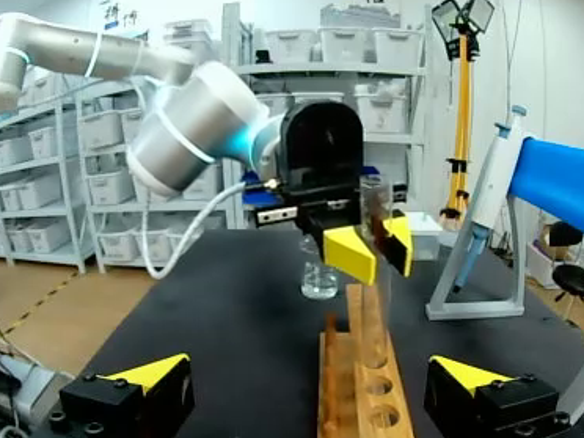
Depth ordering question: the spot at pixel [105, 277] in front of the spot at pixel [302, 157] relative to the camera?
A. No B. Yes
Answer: A.
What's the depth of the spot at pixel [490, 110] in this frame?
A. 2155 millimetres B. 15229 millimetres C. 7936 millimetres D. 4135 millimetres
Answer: A.
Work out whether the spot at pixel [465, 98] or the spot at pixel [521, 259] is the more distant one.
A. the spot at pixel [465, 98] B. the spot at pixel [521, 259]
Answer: A.
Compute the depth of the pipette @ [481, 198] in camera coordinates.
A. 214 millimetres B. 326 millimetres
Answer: B.
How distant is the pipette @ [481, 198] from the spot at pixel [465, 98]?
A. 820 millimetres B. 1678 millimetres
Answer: B.
